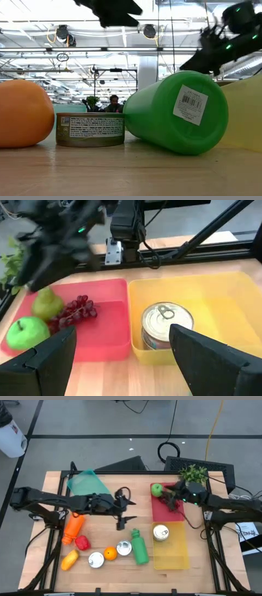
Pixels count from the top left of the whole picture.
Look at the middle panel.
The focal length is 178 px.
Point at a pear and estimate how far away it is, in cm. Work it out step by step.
Pixel: (46, 303)
Opposite edges: (36, 296), (55, 316)
Size in the image = √((55 − 36)² + (316 − 296)²) = 28 px
Physical size ≈ 6.6 cm
Distance = focal length × physical size ÷ size in the image = 178 × 6.6 ÷ 28 = 42.0 cm
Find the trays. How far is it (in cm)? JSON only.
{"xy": [122, 335], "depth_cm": 39.2}
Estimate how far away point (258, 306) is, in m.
0.34
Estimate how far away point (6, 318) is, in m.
0.49
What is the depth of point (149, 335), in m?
0.29
